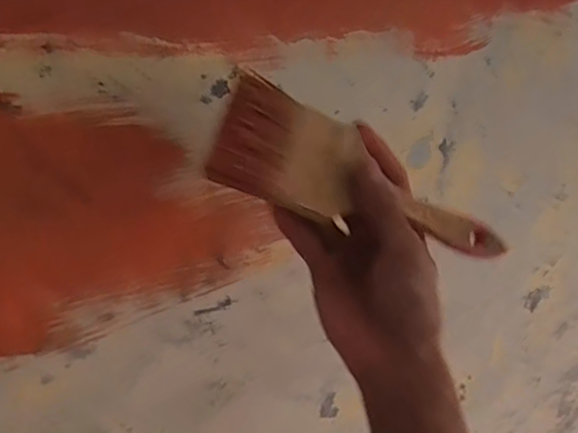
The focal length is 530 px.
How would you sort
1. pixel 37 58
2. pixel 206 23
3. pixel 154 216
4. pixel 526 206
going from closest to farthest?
pixel 37 58
pixel 206 23
pixel 154 216
pixel 526 206

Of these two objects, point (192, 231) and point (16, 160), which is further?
point (192, 231)

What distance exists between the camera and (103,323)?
38.3cm

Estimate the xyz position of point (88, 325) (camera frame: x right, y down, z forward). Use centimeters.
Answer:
(-14.2, 7.7, 37.8)

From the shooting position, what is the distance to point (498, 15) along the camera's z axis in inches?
18.34

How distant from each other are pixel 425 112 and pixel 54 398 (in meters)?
0.37

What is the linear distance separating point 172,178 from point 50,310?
0.12 meters

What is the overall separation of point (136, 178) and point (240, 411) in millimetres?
250

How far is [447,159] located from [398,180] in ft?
0.63

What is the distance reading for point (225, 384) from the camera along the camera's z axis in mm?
456

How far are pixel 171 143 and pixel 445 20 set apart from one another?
9.68 inches

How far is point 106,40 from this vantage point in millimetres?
316

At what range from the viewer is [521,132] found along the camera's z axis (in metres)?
0.55

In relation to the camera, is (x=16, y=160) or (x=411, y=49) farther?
(x=411, y=49)

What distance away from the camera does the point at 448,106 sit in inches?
18.69

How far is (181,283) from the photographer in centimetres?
40.2

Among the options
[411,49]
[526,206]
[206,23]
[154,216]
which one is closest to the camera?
[206,23]

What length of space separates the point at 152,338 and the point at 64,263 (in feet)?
0.30

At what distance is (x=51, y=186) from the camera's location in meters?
0.34

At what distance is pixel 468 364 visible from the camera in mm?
649

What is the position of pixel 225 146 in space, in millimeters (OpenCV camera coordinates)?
(-35, -39, 294)

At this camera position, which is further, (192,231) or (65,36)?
(192,231)

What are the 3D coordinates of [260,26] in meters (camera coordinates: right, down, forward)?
(-0.019, -0.129, 0.362)
